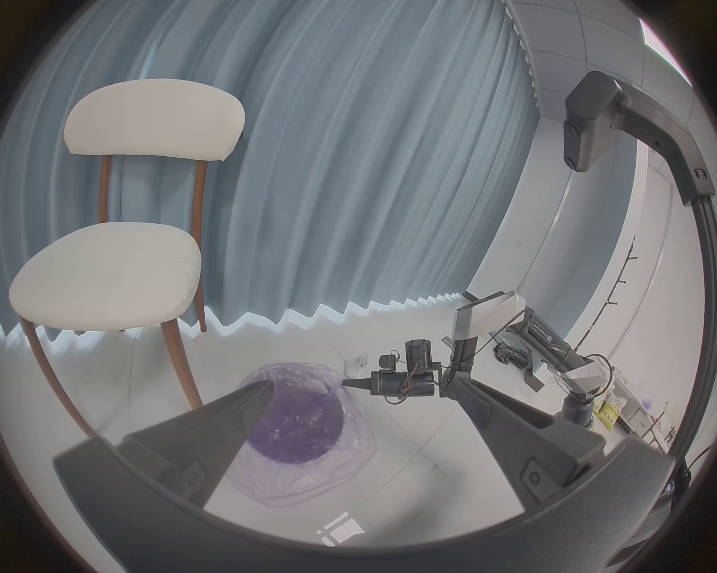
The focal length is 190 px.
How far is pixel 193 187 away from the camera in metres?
0.386

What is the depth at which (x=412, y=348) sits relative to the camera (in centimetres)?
37.8

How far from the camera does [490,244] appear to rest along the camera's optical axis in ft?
6.841

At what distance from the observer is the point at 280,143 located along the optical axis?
51.4 cm

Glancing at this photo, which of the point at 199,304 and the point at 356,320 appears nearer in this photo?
the point at 199,304

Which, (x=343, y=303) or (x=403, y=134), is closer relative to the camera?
(x=403, y=134)

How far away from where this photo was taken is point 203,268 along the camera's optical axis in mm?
558

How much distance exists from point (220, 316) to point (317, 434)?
574mm

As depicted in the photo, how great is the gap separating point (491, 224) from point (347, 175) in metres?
1.843

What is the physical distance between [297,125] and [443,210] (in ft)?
3.227

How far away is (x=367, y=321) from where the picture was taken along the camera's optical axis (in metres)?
1.146

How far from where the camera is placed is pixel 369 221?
852 mm

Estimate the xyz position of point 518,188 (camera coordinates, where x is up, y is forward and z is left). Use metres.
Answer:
(1.211, 1.772, -1.950)

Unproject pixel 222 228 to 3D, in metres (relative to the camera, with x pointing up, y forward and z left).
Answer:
(0.185, 0.514, 0.423)

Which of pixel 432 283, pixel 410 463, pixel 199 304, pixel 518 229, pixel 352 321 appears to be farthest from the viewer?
pixel 518 229

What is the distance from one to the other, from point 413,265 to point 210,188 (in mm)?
1183

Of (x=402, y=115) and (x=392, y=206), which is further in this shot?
(x=392, y=206)

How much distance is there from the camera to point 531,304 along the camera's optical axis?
1844mm

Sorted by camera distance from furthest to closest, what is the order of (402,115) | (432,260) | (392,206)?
(432,260)
(392,206)
(402,115)

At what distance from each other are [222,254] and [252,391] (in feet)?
2.053

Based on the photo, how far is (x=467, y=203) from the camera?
49.56 inches

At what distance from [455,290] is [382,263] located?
143.3cm

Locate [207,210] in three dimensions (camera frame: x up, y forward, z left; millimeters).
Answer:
(239, 480, 467)
